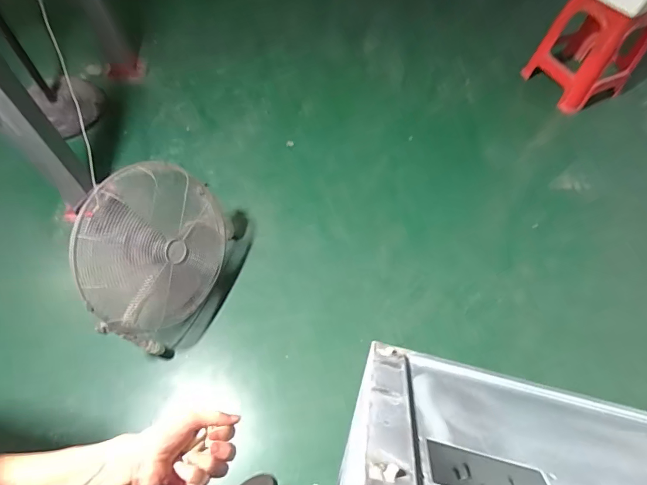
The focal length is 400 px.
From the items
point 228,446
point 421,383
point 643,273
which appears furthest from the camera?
point 643,273

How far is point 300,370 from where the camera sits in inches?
55.08

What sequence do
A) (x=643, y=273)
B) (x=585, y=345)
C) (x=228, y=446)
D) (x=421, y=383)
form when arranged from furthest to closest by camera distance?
(x=643, y=273) → (x=585, y=345) → (x=421, y=383) → (x=228, y=446)

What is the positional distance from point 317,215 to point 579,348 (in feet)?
3.502

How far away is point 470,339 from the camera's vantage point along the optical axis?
1.431 meters

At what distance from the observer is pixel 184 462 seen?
422mm

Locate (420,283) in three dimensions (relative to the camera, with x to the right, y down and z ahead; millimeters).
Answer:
(378, 161, 1549)

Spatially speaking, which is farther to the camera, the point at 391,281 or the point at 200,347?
the point at 391,281

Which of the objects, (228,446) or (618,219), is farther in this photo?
(618,219)

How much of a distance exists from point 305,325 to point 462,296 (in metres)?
0.605

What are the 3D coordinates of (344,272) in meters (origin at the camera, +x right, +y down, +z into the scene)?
(0.088, 0.121, 1.625)

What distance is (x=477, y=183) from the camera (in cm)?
179.3

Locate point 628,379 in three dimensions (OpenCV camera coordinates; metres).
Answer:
(0.962, 0.433, 1.252)

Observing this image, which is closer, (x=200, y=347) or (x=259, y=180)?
(x=200, y=347)

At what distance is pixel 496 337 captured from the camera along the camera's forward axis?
140.1 cm

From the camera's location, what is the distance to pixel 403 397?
1.606 ft

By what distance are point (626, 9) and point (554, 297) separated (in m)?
1.307

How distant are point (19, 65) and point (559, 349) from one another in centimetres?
240.3

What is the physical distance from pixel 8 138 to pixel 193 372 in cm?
101.0

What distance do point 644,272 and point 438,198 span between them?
2.672 feet

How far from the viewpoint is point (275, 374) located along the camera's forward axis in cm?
138.4

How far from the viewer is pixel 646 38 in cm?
185.7

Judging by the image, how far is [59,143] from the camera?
138.4cm
